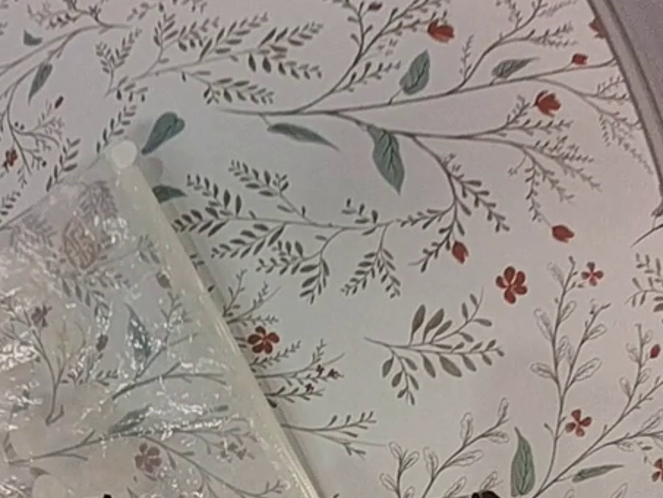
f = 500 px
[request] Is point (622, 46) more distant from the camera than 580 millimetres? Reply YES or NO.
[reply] NO
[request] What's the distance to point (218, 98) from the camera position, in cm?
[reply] About 27.4 centimetres
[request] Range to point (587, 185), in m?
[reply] About 0.246 metres
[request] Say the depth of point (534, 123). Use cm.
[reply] About 25.5 centimetres
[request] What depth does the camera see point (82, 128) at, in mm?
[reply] About 280 millimetres
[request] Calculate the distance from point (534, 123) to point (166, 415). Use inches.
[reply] About 9.9 inches
